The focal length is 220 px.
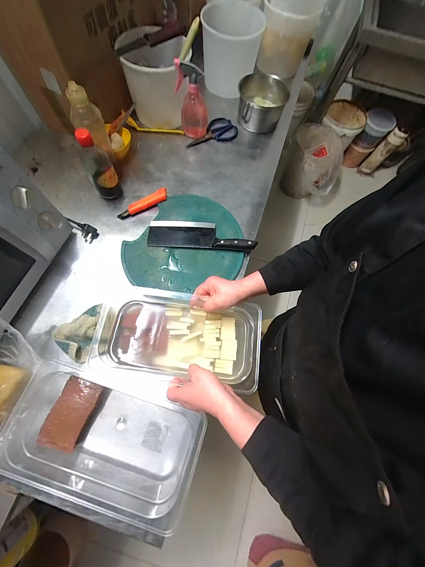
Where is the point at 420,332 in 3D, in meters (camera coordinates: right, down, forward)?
(0.158, 0.037, 0.166)

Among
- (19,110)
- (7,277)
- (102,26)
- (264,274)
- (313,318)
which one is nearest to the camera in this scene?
(313,318)

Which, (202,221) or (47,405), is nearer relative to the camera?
(47,405)

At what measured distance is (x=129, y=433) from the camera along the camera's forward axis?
446 millimetres

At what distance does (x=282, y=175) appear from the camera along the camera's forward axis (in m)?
1.51

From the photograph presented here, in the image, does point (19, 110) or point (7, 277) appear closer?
point (7, 277)

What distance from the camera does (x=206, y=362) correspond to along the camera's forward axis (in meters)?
0.46

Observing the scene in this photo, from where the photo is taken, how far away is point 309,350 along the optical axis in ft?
0.90

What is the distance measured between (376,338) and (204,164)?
69.0 centimetres

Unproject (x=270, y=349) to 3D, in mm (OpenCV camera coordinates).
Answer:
(136, 156, 514)

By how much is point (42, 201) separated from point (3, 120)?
18.60 inches

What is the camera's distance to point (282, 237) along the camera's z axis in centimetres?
160.7

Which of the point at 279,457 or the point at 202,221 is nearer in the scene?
the point at 279,457

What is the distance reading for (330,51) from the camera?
126.8cm

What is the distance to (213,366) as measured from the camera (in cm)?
46.1

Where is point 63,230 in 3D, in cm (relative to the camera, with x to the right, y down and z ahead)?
(-40.2, -14.3, 58.7)

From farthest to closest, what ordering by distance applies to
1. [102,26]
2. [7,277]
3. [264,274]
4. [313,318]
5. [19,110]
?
[19,110], [102,26], [7,277], [264,274], [313,318]

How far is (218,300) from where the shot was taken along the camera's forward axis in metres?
0.42

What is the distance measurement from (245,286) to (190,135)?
61.4 cm

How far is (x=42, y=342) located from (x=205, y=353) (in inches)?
14.33

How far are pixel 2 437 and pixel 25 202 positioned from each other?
442 mm

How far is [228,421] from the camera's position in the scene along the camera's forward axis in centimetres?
30.7

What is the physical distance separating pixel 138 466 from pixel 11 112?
1069 mm
